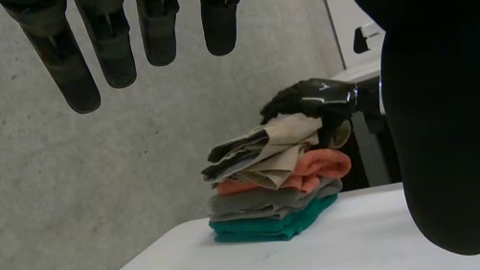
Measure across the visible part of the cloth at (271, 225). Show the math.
Real span ≈ 20.7 cm
Edge pixels: (215, 238), (318, 215)
Apparent span = √((318 - 215)² + (238 - 215)²) = 106 px
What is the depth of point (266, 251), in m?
0.630
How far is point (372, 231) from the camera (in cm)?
56.0
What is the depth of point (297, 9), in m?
2.067
